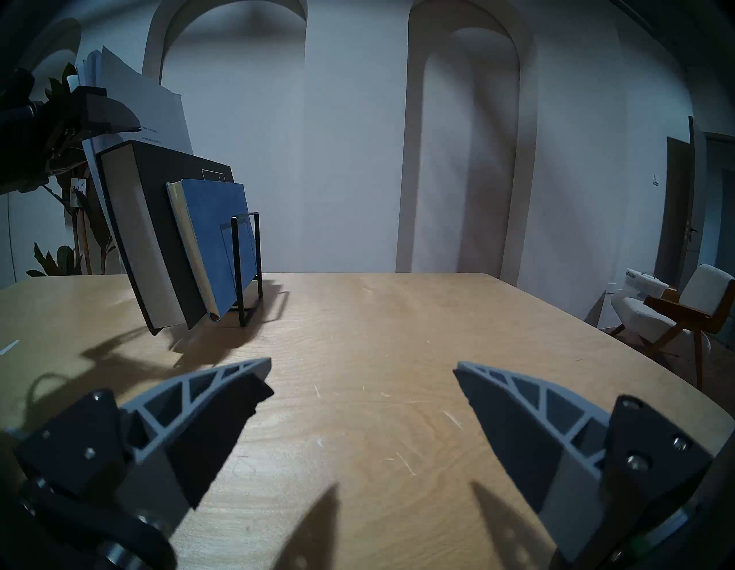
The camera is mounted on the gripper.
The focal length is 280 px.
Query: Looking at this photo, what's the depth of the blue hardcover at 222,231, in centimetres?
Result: 30.9 cm.
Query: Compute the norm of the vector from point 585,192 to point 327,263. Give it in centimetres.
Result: 167.7 cm.
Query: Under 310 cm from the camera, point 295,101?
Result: Yep.
